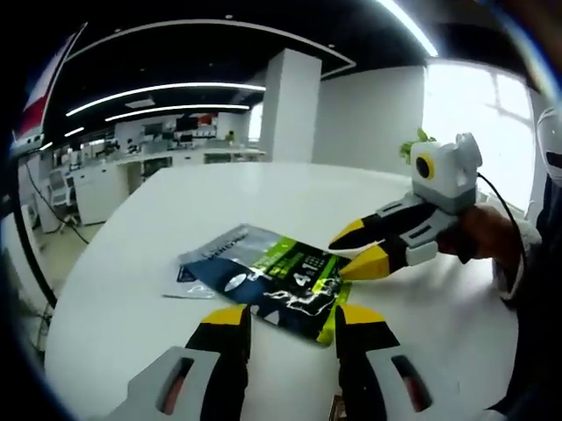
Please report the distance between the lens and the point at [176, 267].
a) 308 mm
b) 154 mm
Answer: b
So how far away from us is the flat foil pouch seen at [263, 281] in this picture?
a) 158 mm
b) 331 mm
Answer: a
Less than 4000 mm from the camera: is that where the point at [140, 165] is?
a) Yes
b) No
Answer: a
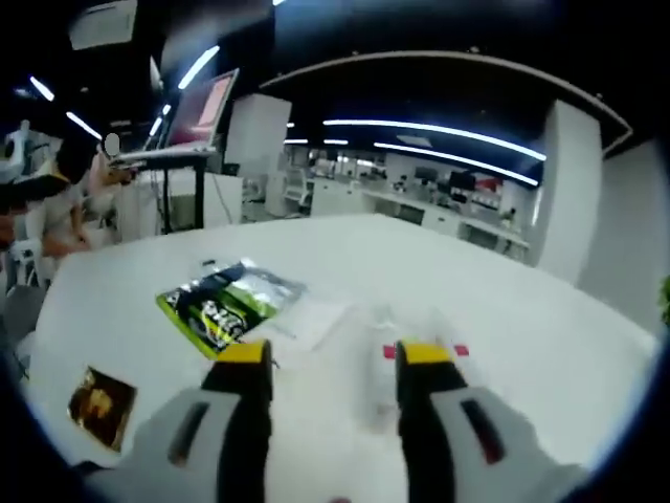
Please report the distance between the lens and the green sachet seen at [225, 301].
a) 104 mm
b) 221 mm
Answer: b
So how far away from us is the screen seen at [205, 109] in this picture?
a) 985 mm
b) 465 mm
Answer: b
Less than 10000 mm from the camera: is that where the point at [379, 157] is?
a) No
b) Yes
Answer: b
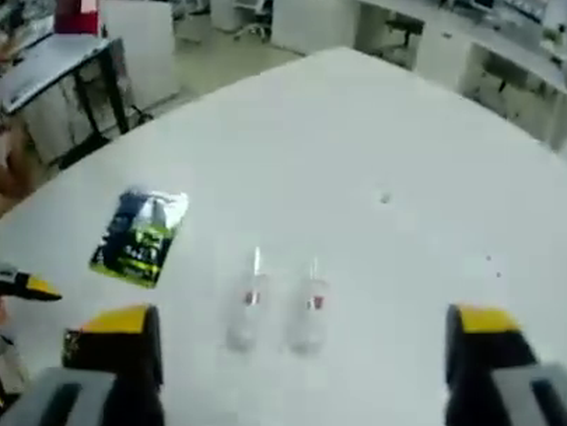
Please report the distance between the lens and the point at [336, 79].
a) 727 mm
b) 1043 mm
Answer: a
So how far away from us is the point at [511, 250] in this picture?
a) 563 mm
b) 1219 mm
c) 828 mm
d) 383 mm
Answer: d
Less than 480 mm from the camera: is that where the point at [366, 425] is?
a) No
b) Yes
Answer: b
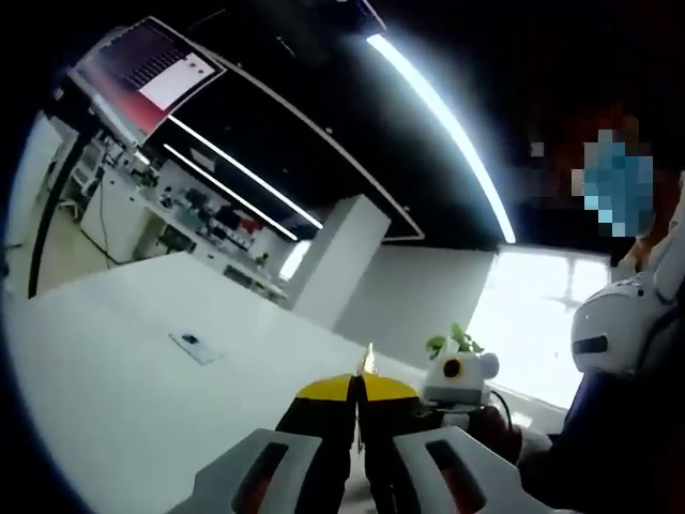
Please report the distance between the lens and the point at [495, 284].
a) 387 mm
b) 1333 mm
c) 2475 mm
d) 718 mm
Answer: c
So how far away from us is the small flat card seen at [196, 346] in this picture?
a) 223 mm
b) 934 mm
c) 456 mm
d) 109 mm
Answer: a
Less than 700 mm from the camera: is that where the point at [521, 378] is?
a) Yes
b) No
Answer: b
